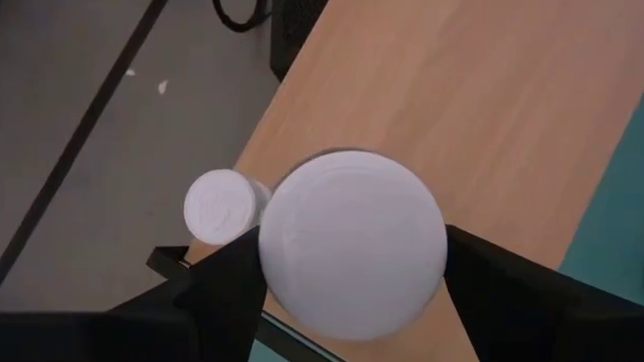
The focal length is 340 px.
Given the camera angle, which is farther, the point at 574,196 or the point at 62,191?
the point at 62,191

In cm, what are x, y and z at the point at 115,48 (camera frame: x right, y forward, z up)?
(-89.7, 146.5, 57.5)

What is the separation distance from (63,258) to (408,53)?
5.479ft

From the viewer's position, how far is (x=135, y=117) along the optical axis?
1405 mm

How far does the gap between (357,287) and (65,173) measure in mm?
1733

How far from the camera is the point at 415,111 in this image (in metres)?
0.203

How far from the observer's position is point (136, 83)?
1424mm

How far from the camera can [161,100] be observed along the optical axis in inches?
54.85

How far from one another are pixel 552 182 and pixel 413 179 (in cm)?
14.2

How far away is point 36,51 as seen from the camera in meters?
1.536

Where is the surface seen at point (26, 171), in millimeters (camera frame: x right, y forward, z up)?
(-1283, 1465, 41)

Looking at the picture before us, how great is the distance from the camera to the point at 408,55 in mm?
208

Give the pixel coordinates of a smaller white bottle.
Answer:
[220,206]

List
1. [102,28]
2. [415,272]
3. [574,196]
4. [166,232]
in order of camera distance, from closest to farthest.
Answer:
1. [415,272]
2. [574,196]
3. [166,232]
4. [102,28]

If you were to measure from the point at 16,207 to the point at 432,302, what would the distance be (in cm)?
187.0

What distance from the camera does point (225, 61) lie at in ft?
4.472

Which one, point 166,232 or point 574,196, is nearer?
point 574,196

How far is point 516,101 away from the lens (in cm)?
19.4
